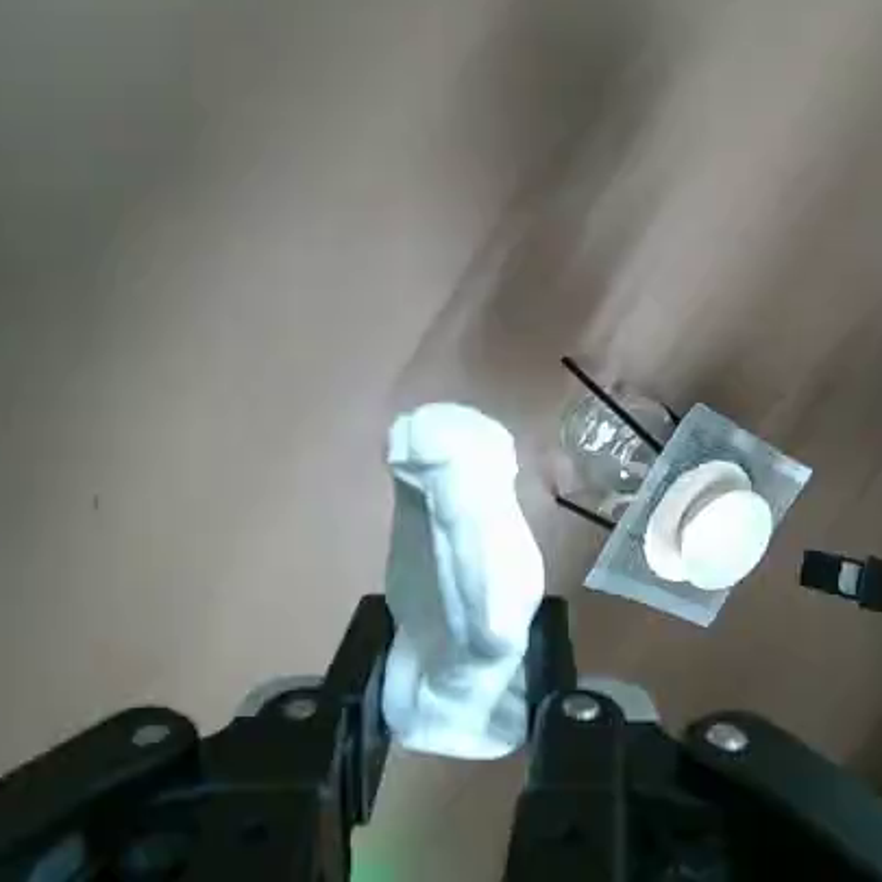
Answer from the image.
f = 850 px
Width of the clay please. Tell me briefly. 2.7 cm wide.
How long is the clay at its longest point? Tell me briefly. It's about 6.0 cm long.
